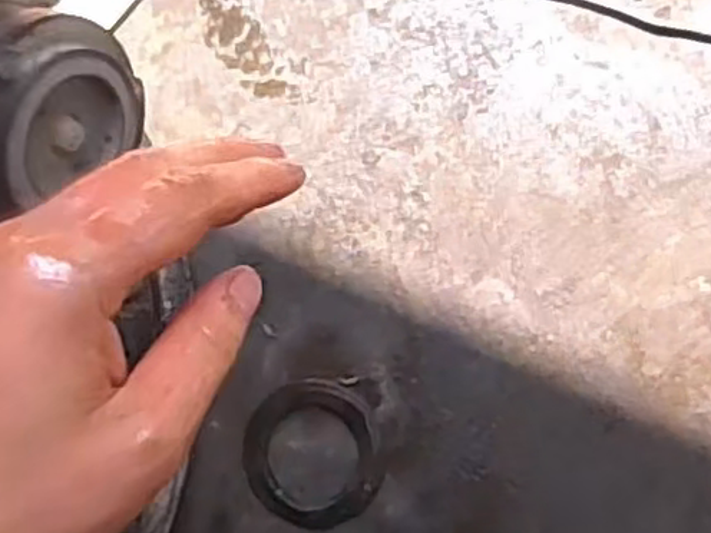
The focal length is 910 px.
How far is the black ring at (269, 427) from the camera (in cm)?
61.4
